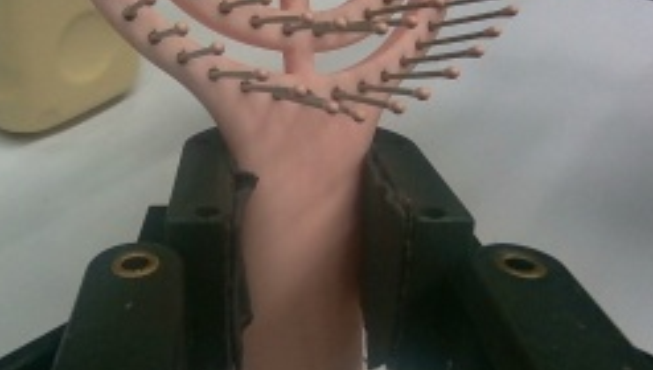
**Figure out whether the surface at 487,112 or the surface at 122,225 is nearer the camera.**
the surface at 122,225

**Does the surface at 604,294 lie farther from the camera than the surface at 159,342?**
yes

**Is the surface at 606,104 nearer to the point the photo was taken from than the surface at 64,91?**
no

